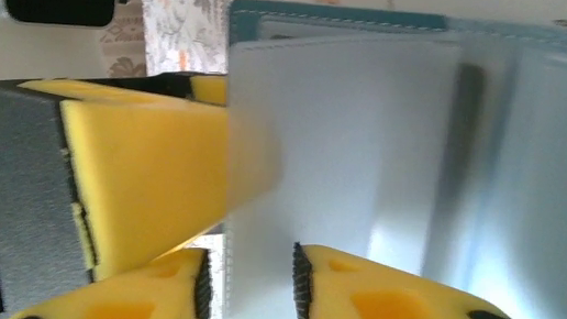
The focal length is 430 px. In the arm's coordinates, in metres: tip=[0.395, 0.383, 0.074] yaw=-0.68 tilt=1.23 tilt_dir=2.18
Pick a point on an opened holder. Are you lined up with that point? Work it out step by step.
Opened holder: pixel (387, 124)
Spot straight below the gripper: (370, 239)
Gap right in the picture ≈ 0.002 m
Gap up in the picture ≈ 0.028 m
Picture right, in the arm's axes = (cos(yaw), sin(yaw)) = (cos(-0.68), sin(-0.68)) = (0.778, -0.629)
Picture up, in the arm's axes = (-sin(yaw), cos(yaw)) = (0.629, 0.778)
Move = gap right × picture right + gap up × picture up = 0.002 × (0.778, -0.629) + 0.028 × (0.629, 0.778) = (0.019, 0.021) m
New position = tip + move = (0.395, 0.383) + (0.019, 0.021) = (0.414, 0.404) m
Length of the move = √(0.019² + 0.021²) = 0.028 m
Lined up (within 0.02 m)? 0.028 ≥ 0.02, so no
